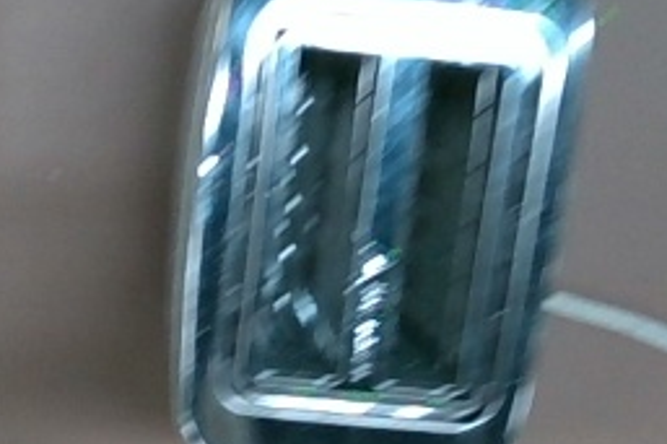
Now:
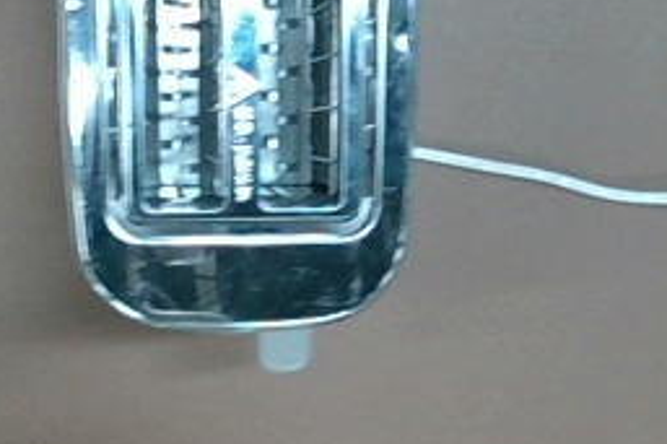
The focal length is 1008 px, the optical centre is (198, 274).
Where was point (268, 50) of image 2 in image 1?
[404, 222]
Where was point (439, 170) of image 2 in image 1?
hidden
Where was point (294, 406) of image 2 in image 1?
out of view
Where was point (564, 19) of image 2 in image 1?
out of view
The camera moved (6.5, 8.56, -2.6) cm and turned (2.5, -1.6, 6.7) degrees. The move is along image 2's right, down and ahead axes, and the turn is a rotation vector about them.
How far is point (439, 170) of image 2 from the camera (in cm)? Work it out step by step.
Same point in image 1: hidden, so can't triangulate
Estimated depth ≈ 62.7 cm
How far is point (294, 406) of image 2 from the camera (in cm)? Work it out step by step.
Same point in image 1: out of view, so can't triangulate
Estimated depth ≈ 64.6 cm
